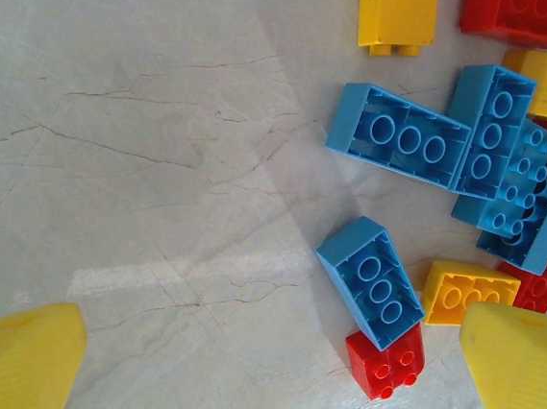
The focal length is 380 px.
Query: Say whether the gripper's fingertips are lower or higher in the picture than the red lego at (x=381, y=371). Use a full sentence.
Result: In the picture, the gripper's fingertips appear higher than the red lego at (x=381, y=371).
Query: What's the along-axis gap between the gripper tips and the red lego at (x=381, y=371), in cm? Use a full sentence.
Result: Looking down the gripper's axis, the fingertips are behind the red lego at (x=381, y=371) by 6.9 cm.
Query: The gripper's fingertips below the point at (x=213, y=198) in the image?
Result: Yes.
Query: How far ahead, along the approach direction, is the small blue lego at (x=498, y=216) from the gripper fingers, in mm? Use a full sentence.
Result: The small blue lego at (x=498, y=216) lies ahead of the gripper tips, along the gripper axis, by 107 mm.
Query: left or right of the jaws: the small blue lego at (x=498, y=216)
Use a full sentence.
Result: Horizontally, the small blue lego at (x=498, y=216) is offset from the gripper to the right.
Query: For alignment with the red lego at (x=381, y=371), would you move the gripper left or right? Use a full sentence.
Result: With the gripper as reference, the red lego at (x=381, y=371) sits to the right.
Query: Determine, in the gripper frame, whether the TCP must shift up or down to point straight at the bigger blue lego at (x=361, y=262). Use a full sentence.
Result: In the tool frame, the vertical direction toward the bigger blue lego at (x=361, y=262) is down.
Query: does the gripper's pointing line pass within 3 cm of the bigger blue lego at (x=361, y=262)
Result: No
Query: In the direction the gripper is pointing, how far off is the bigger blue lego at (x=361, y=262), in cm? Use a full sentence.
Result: The approach depth from the fingertips to the bigger blue lego at (x=361, y=262) is about 7.5 cm.
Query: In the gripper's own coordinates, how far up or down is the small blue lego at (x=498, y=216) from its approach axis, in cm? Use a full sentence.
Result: The up/down move of the end effector in its own frame that lines it up with the small blue lego at (x=498, y=216) is 3.6 cm down.
